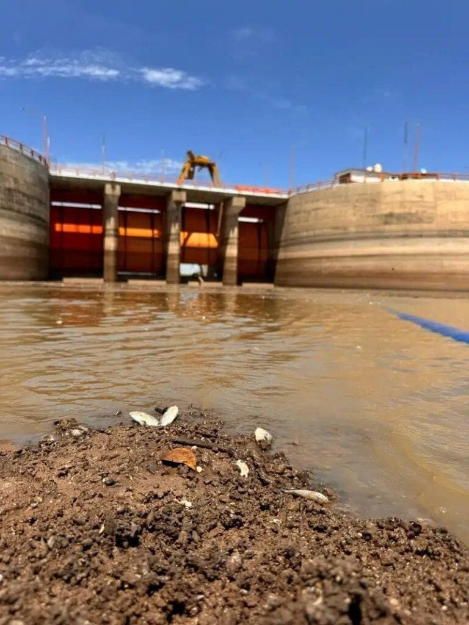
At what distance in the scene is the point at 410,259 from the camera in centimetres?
2964

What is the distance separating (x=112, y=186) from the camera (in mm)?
32281

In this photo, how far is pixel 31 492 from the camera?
2559mm

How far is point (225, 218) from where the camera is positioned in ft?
120

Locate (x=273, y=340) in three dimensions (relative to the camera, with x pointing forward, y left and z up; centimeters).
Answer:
(935, -85, -61)

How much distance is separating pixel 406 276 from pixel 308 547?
98.1ft

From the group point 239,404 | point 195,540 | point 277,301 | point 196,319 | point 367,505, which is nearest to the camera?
point 195,540

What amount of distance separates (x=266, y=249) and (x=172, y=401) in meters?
36.9

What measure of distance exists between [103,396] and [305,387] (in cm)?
247

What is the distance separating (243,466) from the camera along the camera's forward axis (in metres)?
3.06

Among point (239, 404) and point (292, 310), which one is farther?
point (292, 310)

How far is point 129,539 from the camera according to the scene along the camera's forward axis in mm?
2111

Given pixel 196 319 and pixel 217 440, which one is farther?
pixel 196 319

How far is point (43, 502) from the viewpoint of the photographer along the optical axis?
2.45m

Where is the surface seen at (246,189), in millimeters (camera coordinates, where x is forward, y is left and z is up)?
(36281, -994, 10269)

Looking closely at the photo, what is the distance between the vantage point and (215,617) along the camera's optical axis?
170 cm

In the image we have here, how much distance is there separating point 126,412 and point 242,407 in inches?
47.6

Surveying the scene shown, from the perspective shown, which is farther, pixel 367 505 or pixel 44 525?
pixel 367 505

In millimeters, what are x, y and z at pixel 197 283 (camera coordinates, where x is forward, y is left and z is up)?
(35781, 3041, 2387)

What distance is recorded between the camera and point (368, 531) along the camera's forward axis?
7.48 ft

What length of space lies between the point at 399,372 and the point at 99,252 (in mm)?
33785

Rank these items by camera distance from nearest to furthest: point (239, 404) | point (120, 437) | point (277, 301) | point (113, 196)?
point (120, 437) → point (239, 404) → point (277, 301) → point (113, 196)

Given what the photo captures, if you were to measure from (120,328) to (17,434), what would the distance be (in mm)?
6944
